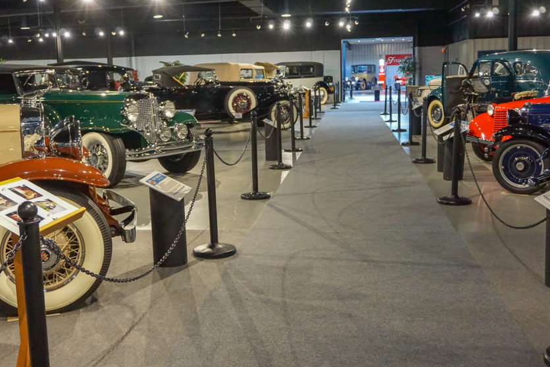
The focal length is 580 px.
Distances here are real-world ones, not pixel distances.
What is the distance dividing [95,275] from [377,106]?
23739mm

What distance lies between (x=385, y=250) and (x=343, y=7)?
23555 mm

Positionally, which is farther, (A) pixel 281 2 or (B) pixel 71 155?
(A) pixel 281 2

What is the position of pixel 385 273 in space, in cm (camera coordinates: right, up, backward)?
(83, -68, -441)

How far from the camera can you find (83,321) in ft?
12.0

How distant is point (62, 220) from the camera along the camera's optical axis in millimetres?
2609

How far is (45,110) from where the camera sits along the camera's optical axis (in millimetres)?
8117

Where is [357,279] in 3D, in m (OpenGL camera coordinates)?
(0.60, -0.70, -4.29)

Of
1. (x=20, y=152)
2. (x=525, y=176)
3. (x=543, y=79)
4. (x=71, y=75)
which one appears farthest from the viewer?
(x=543, y=79)

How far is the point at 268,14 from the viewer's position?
26476mm

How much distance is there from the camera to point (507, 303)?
3.81 metres

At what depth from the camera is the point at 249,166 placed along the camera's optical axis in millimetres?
10051

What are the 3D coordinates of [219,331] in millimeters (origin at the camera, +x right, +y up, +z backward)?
(-326, -870, -3438)

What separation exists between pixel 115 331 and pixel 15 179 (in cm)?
111

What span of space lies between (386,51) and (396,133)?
3035 cm

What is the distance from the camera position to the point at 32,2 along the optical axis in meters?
26.8

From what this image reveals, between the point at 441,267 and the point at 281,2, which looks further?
the point at 281,2

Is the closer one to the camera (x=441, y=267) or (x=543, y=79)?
(x=441, y=267)

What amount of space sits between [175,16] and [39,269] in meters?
30.6

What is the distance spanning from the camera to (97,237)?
3788 millimetres

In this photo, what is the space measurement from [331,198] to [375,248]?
84.8 inches

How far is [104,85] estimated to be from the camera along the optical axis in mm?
11073

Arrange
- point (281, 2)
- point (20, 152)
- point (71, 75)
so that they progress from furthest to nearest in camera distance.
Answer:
point (281, 2)
point (71, 75)
point (20, 152)
